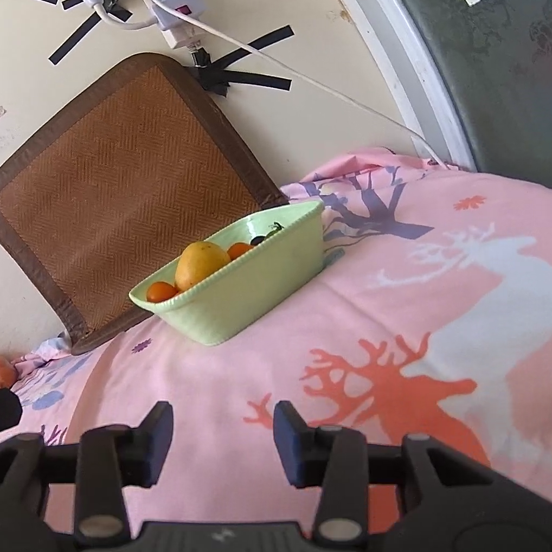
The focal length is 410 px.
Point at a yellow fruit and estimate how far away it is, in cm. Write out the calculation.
Pixel: (200, 259)
Opposite edges: (175, 276), (220, 247)
Size in pixels = √((220 - 175)² + (276 - 247)²) = 54 px
Physical size ≈ 4.9 cm
Depth = focal length · physical size / size in pixels = 410 · 4.9 / 54 = 37.2 cm
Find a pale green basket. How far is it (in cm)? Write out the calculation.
Pixel: (257, 281)
Opposite edges: (166, 322), (321, 220)
Size in pixels = √((321 - 166)² + (322 - 220)²) = 186 px
Physical size ≈ 15.1 cm
Depth = focal length · physical size / size in pixels = 410 · 15.1 / 186 = 33.3 cm
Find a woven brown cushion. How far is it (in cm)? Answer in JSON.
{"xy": [140, 168], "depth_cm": 54.5}
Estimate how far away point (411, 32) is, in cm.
38.7
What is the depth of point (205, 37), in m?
0.49
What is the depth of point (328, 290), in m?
0.30
